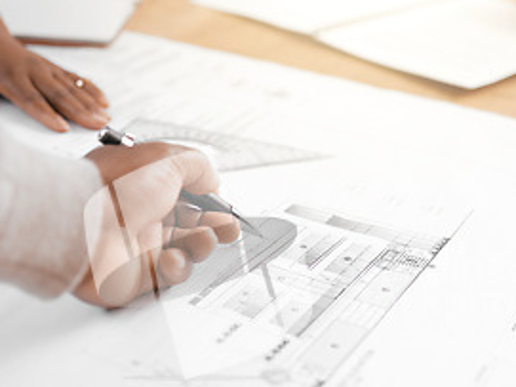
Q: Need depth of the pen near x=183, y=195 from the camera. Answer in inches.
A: Roughly 23.4 inches
